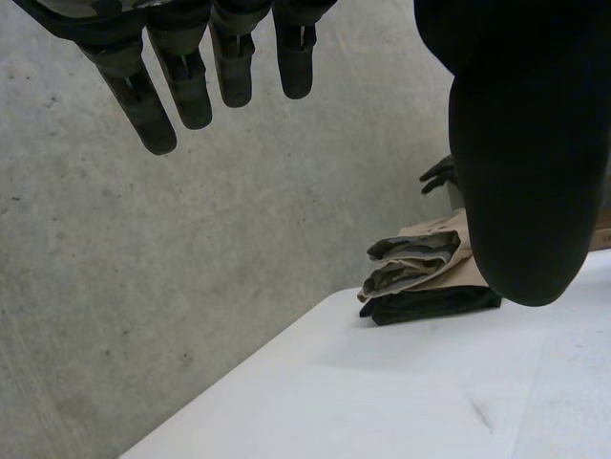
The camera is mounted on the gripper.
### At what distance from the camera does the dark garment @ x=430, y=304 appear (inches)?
Roughly 23.6 inches

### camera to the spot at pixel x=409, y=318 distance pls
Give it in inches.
Roughly 24.7 inches

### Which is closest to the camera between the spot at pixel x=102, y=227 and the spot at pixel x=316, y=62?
The spot at pixel x=102, y=227

